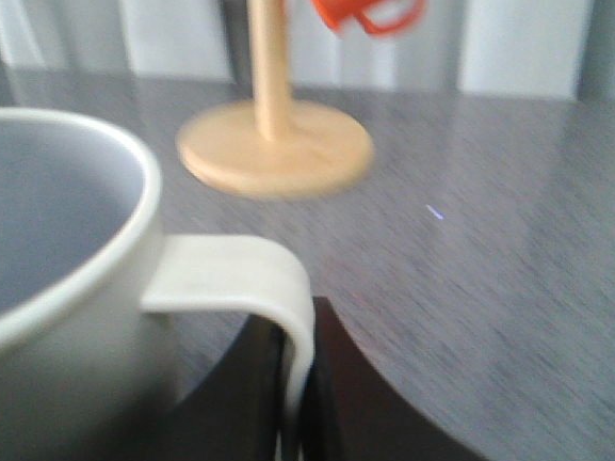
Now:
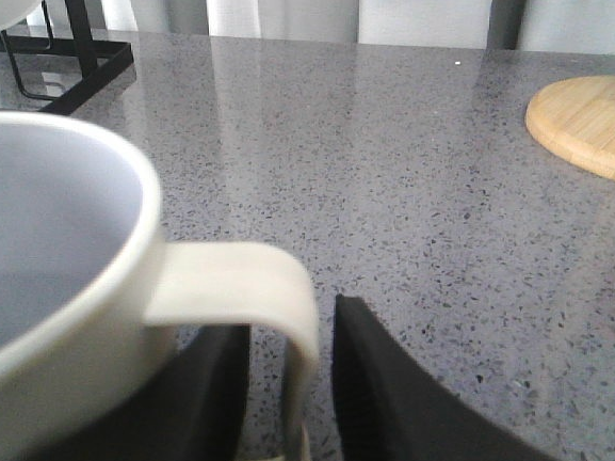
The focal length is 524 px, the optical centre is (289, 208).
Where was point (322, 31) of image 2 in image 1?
[108, 66]
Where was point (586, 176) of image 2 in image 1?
[191, 180]
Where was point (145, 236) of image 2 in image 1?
moved
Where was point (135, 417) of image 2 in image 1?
on the gripper
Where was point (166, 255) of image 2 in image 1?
moved
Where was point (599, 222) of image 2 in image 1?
hidden
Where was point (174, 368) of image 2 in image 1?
on the gripper
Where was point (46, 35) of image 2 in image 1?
out of view
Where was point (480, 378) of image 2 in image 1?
out of view
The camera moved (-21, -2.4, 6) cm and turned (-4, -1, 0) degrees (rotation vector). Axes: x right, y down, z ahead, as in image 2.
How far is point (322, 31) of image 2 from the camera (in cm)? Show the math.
Same point in image 1: (108, 66)
Lens distortion: small
With the camera's turn undone = (108, 66) rotated by (4, 1, 0) degrees = (114, 27)
Parallax in x = 114 − 322 = -208 px
Pixels from centre = 114 − 289 = -175 px
Depth = (focal length × move right − pixels from centre × move ahead) ÷ parallax = (524 × (-21) − (-175) × 6) ÷ (-208) = (-11004 − (-1050)) ÷ (-208) = -9954 ÷ (-208) = 47.9 cm
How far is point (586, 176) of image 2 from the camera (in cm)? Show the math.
Same point in image 1: (191, 180)
Lens distortion: small
With the camera's turn undone = (191, 180) rotated by (4, 1, 0) degrees = (200, 143)
Parallax in x = 200 − 586 = -386 px
Pixels from centre = 200 − 289 = -89 px
Depth = (focal length × move right − pixels from centre × move ahead) ÷ parallax = (524 × (-21) − (-89) × 6) ÷ (-386) = (-11004 − (-534)) ÷ (-386) = -10470 ÷ (-386) = 27.1 cm
